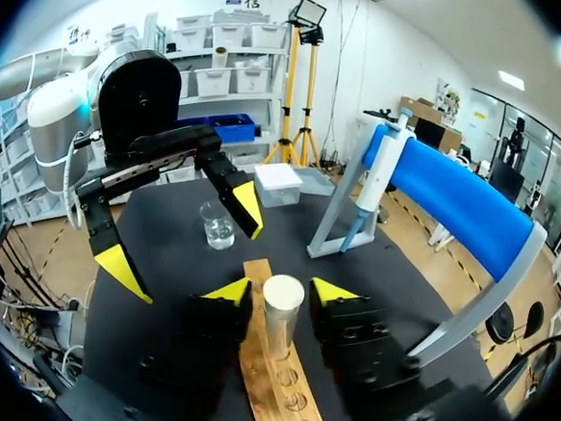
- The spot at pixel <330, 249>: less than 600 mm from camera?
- Yep.
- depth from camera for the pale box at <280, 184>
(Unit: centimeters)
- Roughly 50.4 cm.
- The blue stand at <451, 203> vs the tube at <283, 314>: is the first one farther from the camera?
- Yep.
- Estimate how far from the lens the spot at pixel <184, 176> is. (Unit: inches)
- Roughly 67.7 in.
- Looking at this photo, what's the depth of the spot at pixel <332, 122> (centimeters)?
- Roughly 244.4 cm.
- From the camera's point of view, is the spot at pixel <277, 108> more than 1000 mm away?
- Yep.
